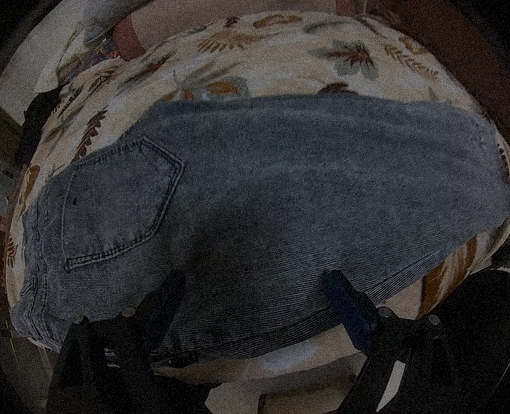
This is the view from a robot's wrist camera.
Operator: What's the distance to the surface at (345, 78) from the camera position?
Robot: 7.3 inches
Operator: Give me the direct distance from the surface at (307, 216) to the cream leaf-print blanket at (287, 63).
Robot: 9.1 inches
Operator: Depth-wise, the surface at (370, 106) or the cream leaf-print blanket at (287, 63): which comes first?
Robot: the surface at (370, 106)
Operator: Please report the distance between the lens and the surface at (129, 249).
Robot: 4.9 inches
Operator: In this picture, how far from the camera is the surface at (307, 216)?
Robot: 4.8 inches
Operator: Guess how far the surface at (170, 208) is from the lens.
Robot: 5.3 inches
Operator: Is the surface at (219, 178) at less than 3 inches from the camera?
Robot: no
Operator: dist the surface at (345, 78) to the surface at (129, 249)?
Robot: 11.9 inches
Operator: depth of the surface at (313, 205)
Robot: 4.9 inches
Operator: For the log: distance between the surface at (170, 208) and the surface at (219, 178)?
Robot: 1.7 inches
